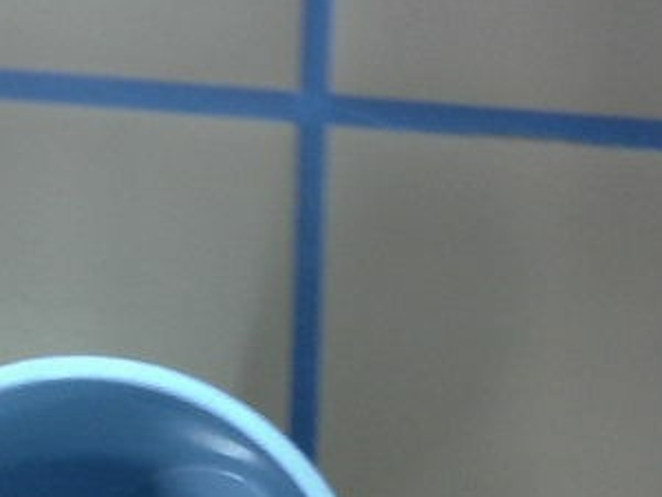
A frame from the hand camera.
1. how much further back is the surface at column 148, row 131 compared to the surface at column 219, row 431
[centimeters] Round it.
11
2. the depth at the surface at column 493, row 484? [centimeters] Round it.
34
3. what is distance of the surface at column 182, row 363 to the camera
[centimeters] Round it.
33
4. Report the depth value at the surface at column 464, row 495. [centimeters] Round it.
34
